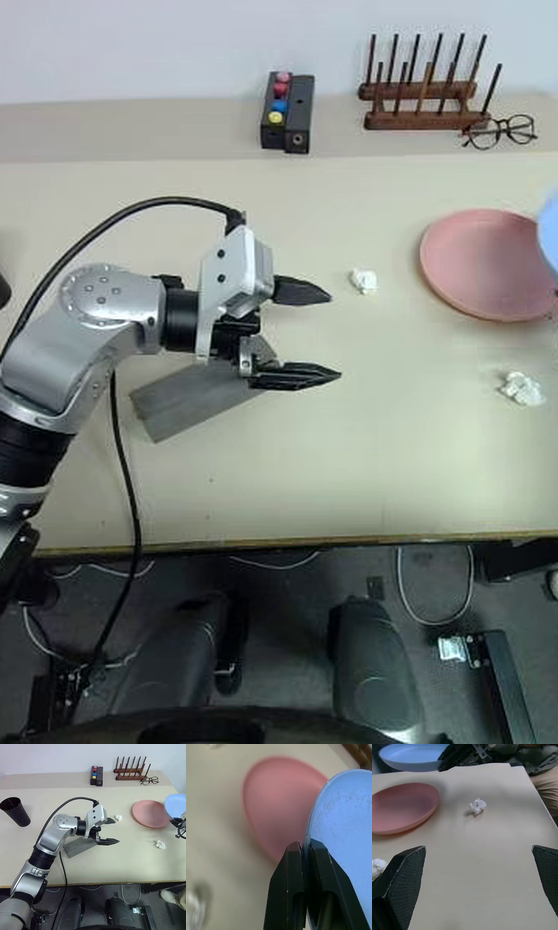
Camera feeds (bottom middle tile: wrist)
Question: For this image, determine the depth of the pink plate at column 276, row 805.
Answer: Its depth is about 22.3 centimeters.

Question: Which has the larger distance to the camera, the spot at pixel column 190, row 796 or the spot at pixel column 191, row 872?
Answer: The spot at pixel column 190, row 796 is deeper.

Question: Has the spot at pixel column 239, row 868 got more than 40 centimeters of space between it and the camera?
Answer: no

Question: If you stretched a string from the pink plate at column 276, row 805 straight to the spot at pixel column 247, row 820, how long would it be?
Answer: roughly 5.2 centimeters

Question: Report the depth value at the spot at pixel column 196, row 848.
Answer: 16.2 centimeters, roughly.

Question: Is the spot at pixel column 360, row 790 less than 30 centimeters out from the lens?
Answer: yes

